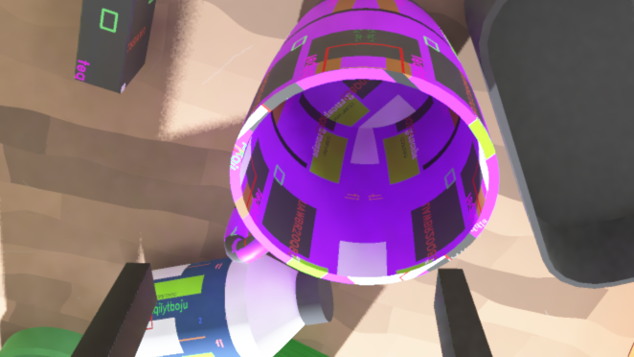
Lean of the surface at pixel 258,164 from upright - 1 deg
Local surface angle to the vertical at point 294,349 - 0 deg
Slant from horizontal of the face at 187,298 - 63 deg
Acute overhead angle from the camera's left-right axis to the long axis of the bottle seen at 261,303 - 17 deg
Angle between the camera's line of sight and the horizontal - 53 deg
